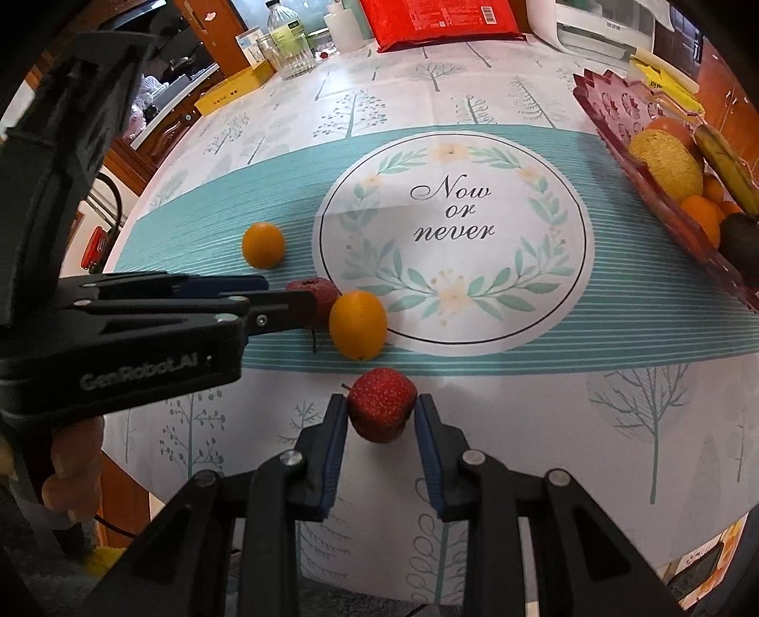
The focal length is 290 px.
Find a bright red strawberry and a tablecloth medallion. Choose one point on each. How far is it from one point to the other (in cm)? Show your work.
Bright red strawberry: at (383, 397), depth ≈ 11.6 cm
Tablecloth medallion: at (470, 236), depth ≈ 17.5 cm
Gap across the image ≈ 10.4 cm
Depth gap = 17.5 − 11.6 = 5.9 cm
Total distance = √(gap across the image² + depth gap²) = √(10.4² + 5.9²) = 12.0 cm
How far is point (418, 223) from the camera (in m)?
0.188
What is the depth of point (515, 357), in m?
0.144
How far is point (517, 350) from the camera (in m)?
0.145
